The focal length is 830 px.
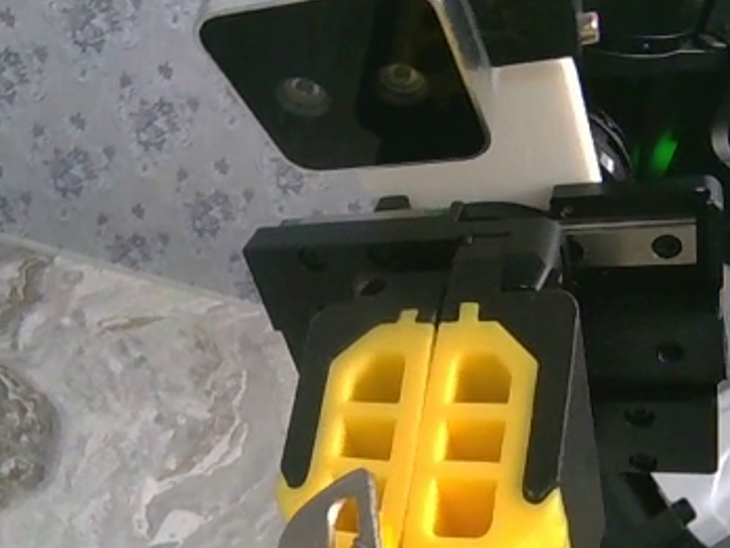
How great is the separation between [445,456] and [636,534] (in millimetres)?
330

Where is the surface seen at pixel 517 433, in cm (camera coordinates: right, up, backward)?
(2.6, -2.7, -13.5)

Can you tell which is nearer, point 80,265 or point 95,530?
point 95,530

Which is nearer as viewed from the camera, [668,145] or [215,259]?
[668,145]

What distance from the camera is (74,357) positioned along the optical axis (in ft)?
1.924

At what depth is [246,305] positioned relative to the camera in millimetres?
692

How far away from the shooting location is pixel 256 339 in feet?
2.183

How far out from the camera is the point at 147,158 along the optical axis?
2.303ft

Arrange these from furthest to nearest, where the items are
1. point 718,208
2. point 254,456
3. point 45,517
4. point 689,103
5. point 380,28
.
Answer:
point 254,456 → point 45,517 → point 689,103 → point 718,208 → point 380,28

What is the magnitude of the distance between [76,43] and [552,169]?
564mm

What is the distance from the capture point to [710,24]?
225 millimetres

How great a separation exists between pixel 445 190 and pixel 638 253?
0.044m

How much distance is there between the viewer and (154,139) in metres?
0.692

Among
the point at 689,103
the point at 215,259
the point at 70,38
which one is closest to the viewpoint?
the point at 689,103

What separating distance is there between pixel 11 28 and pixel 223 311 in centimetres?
26.0

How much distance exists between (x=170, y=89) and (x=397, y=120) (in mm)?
555

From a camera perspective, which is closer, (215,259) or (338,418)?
(338,418)

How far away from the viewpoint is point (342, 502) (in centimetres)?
13.7

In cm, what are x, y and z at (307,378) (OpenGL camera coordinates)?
(-1.1, -2.0, -15.7)

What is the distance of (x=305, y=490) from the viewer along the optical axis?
0.473ft

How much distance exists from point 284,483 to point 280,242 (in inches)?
2.23

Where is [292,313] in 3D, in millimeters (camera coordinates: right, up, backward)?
(-16, -9, -191)

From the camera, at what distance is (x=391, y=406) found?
148 mm
